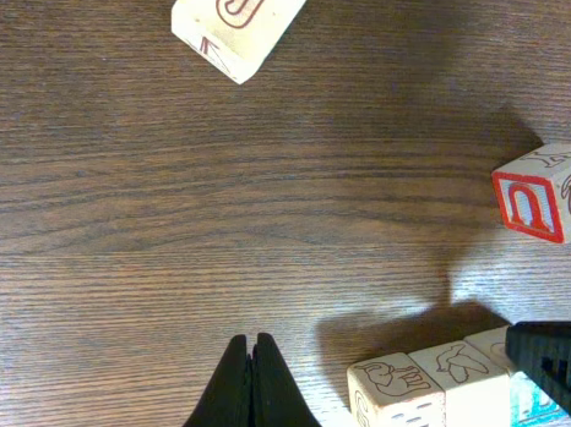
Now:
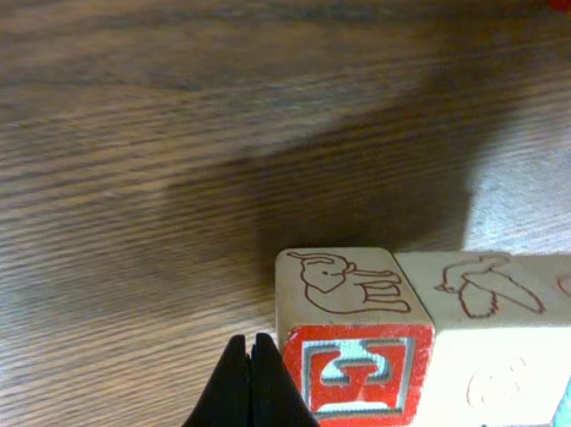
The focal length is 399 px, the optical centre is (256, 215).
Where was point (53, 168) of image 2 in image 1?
[251, 270]
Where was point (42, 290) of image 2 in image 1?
[224, 331]
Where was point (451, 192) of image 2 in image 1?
[452, 319]
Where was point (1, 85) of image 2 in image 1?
[242, 231]
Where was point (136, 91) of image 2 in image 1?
[297, 241]
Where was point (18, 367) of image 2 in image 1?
[197, 374]
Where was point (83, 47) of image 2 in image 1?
[280, 220]
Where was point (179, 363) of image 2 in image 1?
hidden
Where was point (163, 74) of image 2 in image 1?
[311, 235]
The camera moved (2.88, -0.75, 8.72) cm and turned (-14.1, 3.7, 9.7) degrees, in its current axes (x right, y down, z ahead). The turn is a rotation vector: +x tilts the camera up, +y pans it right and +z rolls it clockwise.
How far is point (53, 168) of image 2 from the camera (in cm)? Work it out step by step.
Match in image 1: (251, 270)
Lens distortion: small
Corrected for the turn = (251, 270) rotated by (14.1, -3.7, -9.7) degrees = (226, 174)
Disparity in x = 226 - 53 = 173 px
Pixels from centre = 226 - 256 = -30 px
Depth = (focal length * move right - pixels from centre * move ahead) / disparity = (399 * 2.88 - (-30) * 8.72) / 173 = (1149.12 - (-261.6)) / 173 = 1410.72 / 173 = 8.2 cm
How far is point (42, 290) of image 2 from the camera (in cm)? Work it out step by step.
Match in image 1: (224, 331)
Lens distortion: small
Corrected for the turn = (224, 331) rotated by (14.1, -3.7, -9.7) degrees = (211, 236)
Disparity in x = 211 - 42 = 169 px
Pixels from centre = 211 - 256 = -45 px
Depth = (focal length * move right - pixels from centre * move ahead) / disparity = (399 * 2.88 - (-45) * 8.72) / 169 = (1149.12 - (-392.4)) / 169 = 1541.52 / 169 = 9.1 cm
